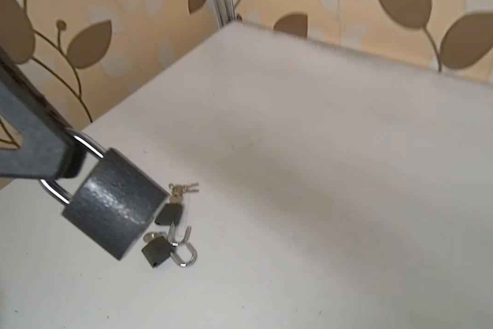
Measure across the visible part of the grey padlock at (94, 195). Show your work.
Real span ≈ 3.1 cm
Edge pixels: (72, 223), (125, 157)
Apparent span = √((125 - 72)² + (223 - 157)²) = 85 px
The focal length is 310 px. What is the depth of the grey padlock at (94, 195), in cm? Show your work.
Depth = focal length × real span / apparent span = 310 × 3.1 / 85 = 11.3 cm
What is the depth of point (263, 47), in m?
0.649
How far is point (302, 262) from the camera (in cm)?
35.6
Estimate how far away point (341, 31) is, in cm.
60.7
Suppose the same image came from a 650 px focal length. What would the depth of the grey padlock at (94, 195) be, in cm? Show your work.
Depth = focal length × real span / apparent span = 650 × 3.1 / 85 = 23.7 cm
